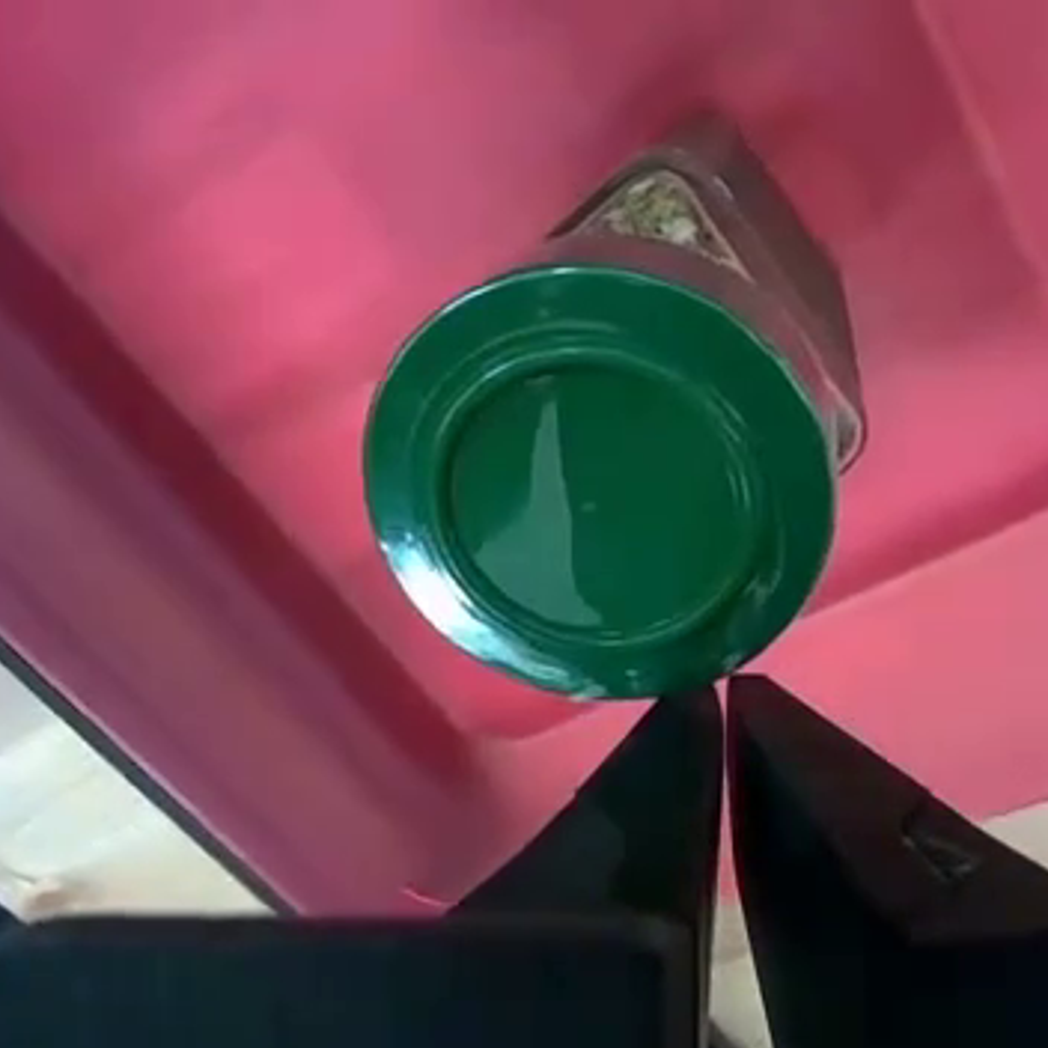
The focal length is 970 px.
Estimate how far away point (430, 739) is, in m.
0.242
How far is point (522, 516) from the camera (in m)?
0.092
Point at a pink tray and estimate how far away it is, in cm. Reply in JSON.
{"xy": [263, 168], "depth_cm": 18.4}
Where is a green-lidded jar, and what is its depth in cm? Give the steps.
Position in the image: (614, 421)
Edge pixels: (504, 276), (778, 632)
Span in the image = sqrt((778 - 504)^2 + (632 - 276)^2) = 449 px
True span: about 4.1 cm
Depth = focal length * true span / span in the image = 970 * 4.1 / 449 = 8.9 cm
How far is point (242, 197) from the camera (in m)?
0.187
